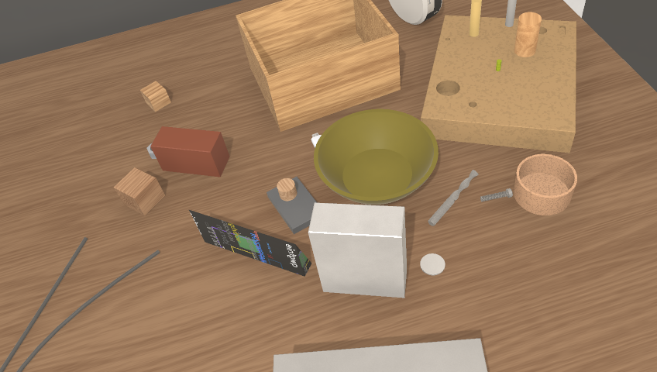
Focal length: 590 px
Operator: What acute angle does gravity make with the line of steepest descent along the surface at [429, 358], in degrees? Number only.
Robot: 90
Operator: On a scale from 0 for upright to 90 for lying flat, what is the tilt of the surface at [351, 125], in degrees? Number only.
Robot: 28
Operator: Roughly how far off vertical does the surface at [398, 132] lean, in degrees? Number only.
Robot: 34
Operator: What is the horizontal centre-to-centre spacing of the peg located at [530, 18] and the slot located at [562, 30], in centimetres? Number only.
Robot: 6.2
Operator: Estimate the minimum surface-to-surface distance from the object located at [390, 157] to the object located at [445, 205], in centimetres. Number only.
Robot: 3.1
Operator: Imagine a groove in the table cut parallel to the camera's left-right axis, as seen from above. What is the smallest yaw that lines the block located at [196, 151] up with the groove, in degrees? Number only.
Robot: 14
